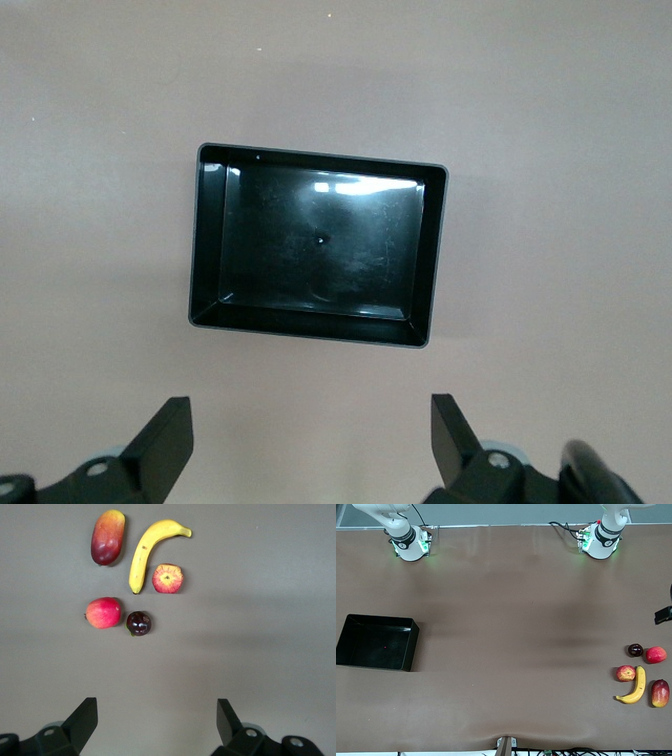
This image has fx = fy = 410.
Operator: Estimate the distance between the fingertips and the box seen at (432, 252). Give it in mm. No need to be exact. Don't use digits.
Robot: Four hundred twenty-five millimetres.
